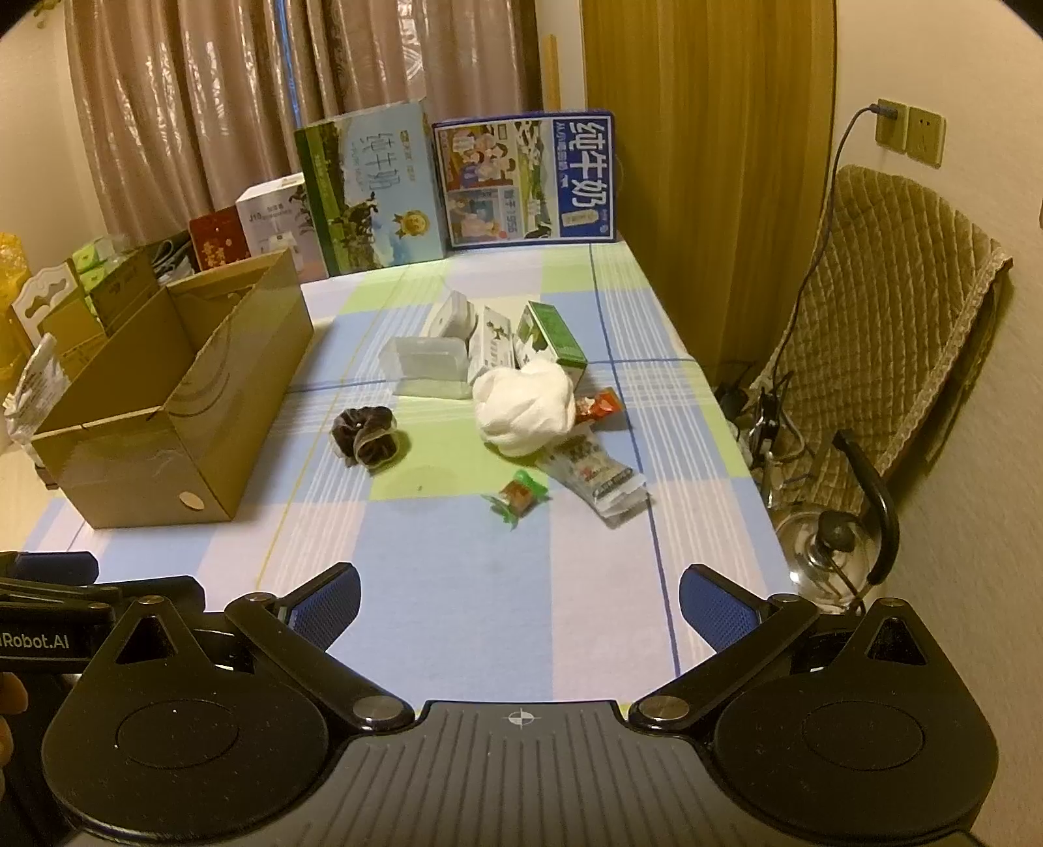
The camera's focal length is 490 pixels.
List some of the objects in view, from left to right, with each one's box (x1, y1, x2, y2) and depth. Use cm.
- open brown cardboard box: [33, 251, 313, 528]; 29.5 cm
- blue milk box: [295, 102, 446, 276]; 66.1 cm
- clear plastic snack packet: [331, 407, 400, 470]; 39.0 cm
- clear plastic container: [379, 337, 471, 399]; 48.5 cm
- clear plastic container: [427, 291, 478, 342]; 48.8 cm
- blue milk box: [433, 111, 617, 248]; 67.8 cm
- white cloth: [473, 359, 576, 457]; 37.4 cm
- clear plastic snack packet: [482, 469, 548, 529]; 37.3 cm
- clear plastic snack packet: [536, 422, 648, 525]; 36.5 cm
- red candy wrapper: [576, 388, 623, 424]; 41.5 cm
- glass kettle: [772, 429, 900, 613]; 42.2 cm
- quilted beige chair: [778, 165, 1012, 513]; 56.2 cm

